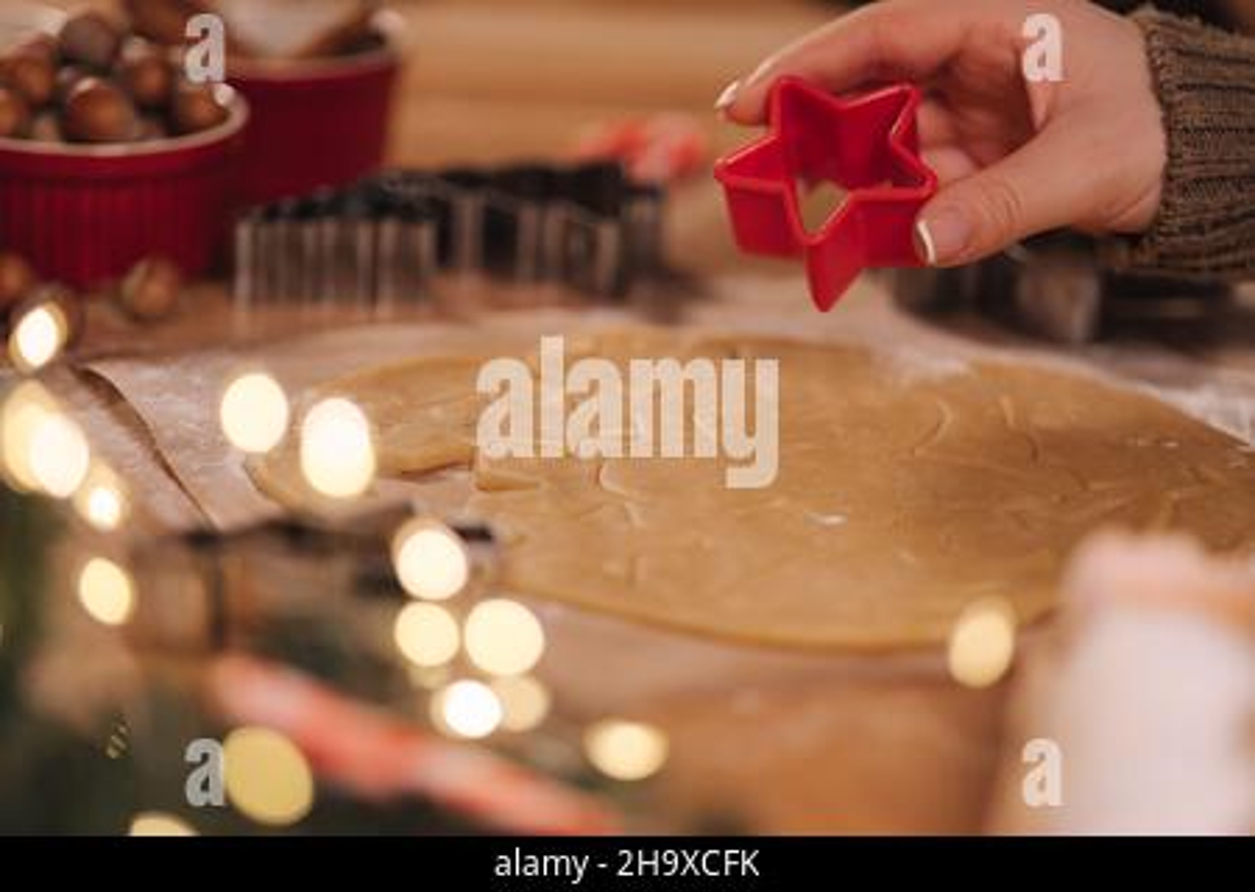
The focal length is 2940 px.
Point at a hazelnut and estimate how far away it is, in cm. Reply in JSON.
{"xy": [99, 112], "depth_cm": 92.0}
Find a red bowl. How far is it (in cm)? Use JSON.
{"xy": [316, 118], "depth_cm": 102.1}
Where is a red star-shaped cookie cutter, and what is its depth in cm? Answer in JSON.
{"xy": [840, 160], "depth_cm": 87.1}
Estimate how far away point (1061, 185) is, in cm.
83.7
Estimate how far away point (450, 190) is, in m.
1.008
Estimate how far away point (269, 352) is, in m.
0.917
